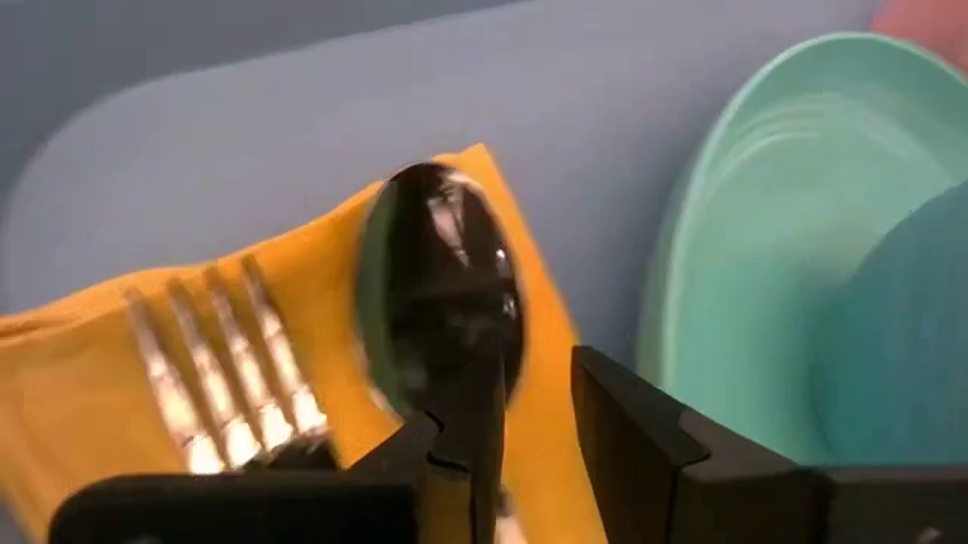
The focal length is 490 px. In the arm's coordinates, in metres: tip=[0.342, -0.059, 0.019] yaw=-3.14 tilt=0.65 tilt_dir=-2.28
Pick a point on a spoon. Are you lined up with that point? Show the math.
Spoon: pixel (439, 309)
Going straight down, the gripper lands at: (522, 362)
Offset right in the image ~ -0.022 m
Offset up in the image ~ 0.011 m
Image right, in the arm's axes = (cos(yaw), sin(yaw)) = (cos(-3.14), sin(-3.14)) = (-1.000, -0.002)
Image up, in the arm's axes = (-sin(yaw), cos(yaw)) = (0.002, -1.000)
Move = offset right * image right + offset up * image up = -0.022 * (-1.000, -0.002) + 0.011 * (0.002, -1.000) = (0.022, -0.011) m
Goal = tip + move = (0.342, -0.059) + (0.022, -0.011) = (0.364, -0.070) m
Length of the move = sqrt(0.022**2 + (-0.011)**2) = 0.025 m
Lined up (within 0.02 m)? 0.025 >= 0.02, so no
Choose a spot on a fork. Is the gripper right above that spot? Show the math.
Fork: pixel (227, 370)
Going straight down, the gripper lands at: (522, 362)
Offset right in the image ~ -0.062 m
Offset up in the image ~ -0.002 m
Image right, in the arm's axes = (cos(yaw), sin(yaw)) = (cos(-3.14), sin(-3.14)) = (-1.000, -0.002)
Image up, in the arm's axes = (-sin(yaw), cos(yaw)) = (0.002, -1.000)
Move = offset right * image right + offset up * image up = -0.062 * (-1.000, -0.002) + (-0.002) * (0.002, -1.000) = (0.062, 0.002) m
Goal = tip + move = (0.342, -0.059) + (0.062, 0.002) = (0.404, -0.057) m
Length of the move = sqrt(0.062**2 + 0.002**2) = 0.062 m
Lined up (within 0.02 m)? 0.062 >= 0.02, so no
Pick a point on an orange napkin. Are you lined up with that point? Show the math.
Orange napkin: pixel (76, 408)
Going straight down, the gripper lands at: (522, 362)
Offset right in the image ~ -0.086 m
Offset up in the image ~ -0.008 m
Image right, in the arm's axes = (cos(yaw), sin(yaw)) = (cos(-3.14), sin(-3.14)) = (-1.000, -0.002)
Image up, in the arm's axes = (-sin(yaw), cos(yaw)) = (0.002, -1.000)
Move = offset right * image right + offset up * image up = -0.086 * (-1.000, -0.002) + (-0.008) * (0.002, -1.000) = (0.086, 0.008) m
Goal = tip + move = (0.342, -0.059) + (0.086, 0.008) = (0.428, -0.051) m
Length of the move = sqrt(0.086**2 + 0.008**2) = 0.086 m
Lined up (within 0.02 m)? 0.086 >= 0.02, so no
